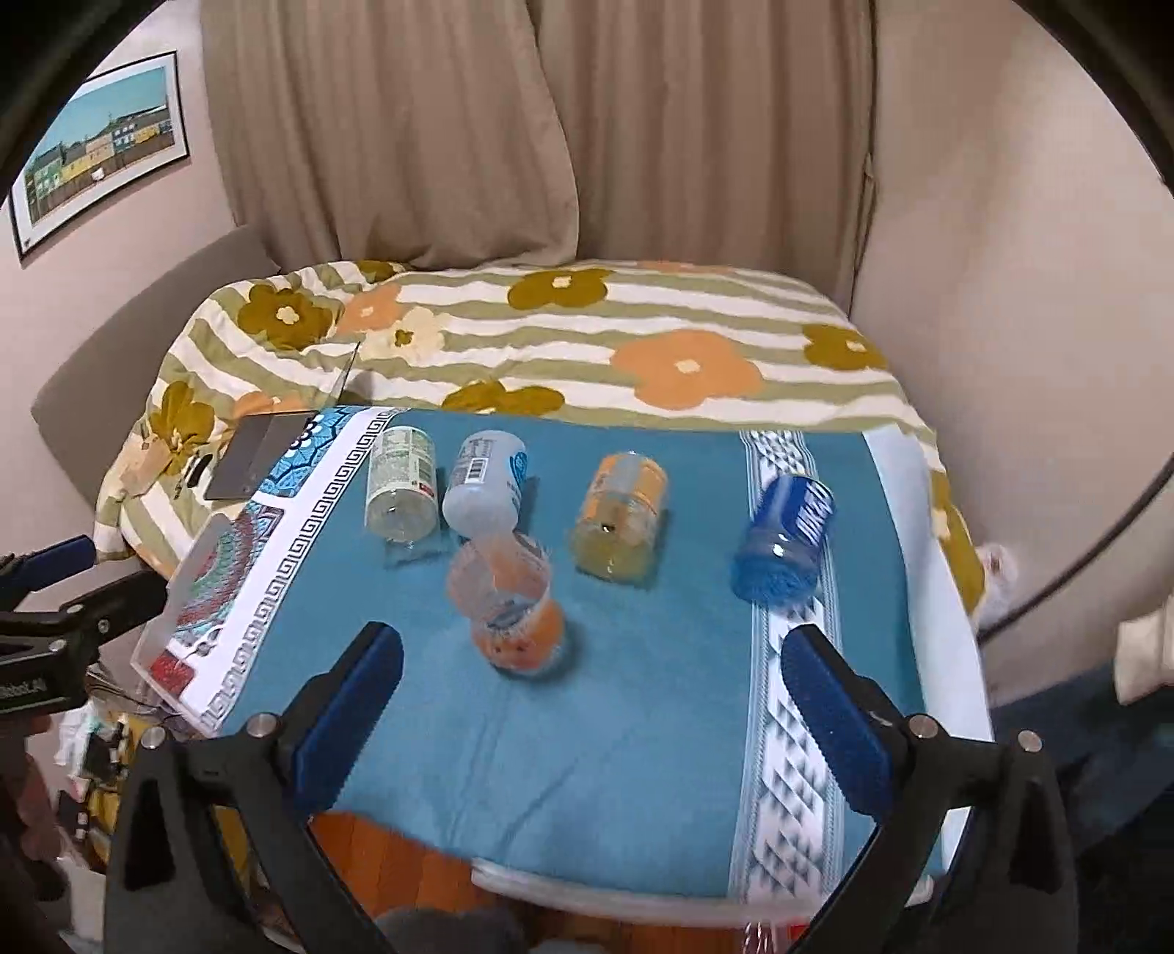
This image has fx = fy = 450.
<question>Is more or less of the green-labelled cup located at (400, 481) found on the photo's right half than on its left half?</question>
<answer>Less.</answer>
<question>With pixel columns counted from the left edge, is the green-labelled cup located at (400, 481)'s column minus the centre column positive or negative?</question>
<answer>Negative.</answer>
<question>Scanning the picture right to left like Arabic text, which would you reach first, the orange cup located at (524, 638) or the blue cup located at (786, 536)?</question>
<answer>The blue cup.</answer>
